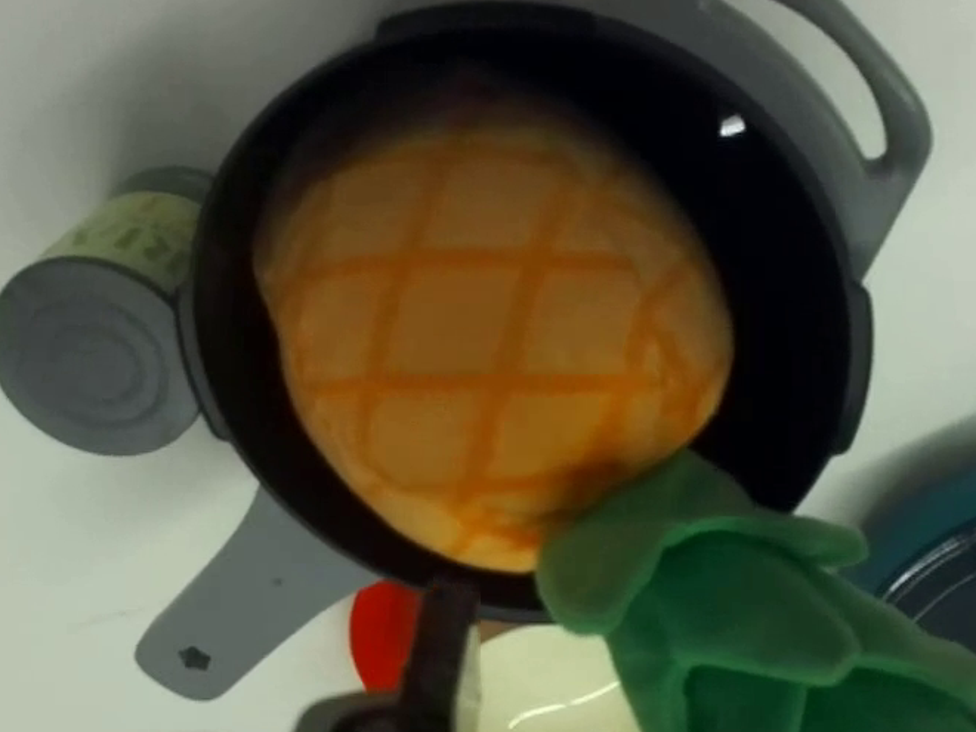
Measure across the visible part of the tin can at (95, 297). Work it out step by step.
Actual size ≈ 5.1 cm
Edge pixels: (89, 452), (100, 206)
Apparent size = √((100 − 89)² + (452 − 206)²) = 246 px
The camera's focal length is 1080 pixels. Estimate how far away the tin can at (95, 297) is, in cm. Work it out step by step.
Depth = focal length × actual size / apparent size = 1080 × 5.1 / 246 = 22.4 cm
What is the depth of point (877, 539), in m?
0.293
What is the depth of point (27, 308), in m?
0.209
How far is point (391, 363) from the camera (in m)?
0.171
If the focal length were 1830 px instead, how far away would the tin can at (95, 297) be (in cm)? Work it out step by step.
Depth = focal length × actual size / apparent size = 1830 × 5.1 / 246 = 37.9 cm
